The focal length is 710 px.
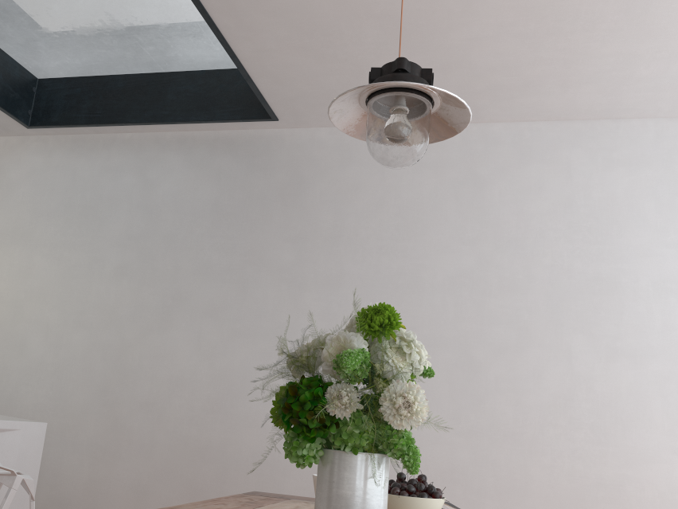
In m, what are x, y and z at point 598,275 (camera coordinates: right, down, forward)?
(1.18, 0.09, 3.28)

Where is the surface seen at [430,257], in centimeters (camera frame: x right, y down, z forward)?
(45, 2, 346)

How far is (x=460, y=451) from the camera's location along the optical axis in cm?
320

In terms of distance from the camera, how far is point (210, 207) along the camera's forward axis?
149 inches

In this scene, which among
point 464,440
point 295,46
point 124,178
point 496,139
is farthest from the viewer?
point 124,178

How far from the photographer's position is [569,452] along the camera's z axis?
311cm

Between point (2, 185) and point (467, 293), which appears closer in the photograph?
point (467, 293)

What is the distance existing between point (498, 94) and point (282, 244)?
4.21 ft

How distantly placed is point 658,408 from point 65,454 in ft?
9.36

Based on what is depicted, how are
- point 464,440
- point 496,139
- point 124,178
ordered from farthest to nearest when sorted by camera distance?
point 124,178 > point 496,139 > point 464,440

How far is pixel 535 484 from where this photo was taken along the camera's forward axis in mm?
3102

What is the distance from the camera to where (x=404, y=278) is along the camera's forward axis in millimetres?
3460

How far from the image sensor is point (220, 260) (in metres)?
3.69

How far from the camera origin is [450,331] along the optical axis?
3.35 meters

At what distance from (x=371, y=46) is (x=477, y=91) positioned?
603 mm

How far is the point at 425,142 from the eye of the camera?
1.79 m

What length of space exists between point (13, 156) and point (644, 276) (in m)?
3.51

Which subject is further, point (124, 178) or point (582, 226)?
point (124, 178)

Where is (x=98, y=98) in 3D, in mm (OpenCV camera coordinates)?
(-1367, -886, 3963)

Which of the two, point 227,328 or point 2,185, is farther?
point 2,185

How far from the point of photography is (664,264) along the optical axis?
10.6ft

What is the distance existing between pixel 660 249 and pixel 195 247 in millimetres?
2276

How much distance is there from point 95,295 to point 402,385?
2.97 metres
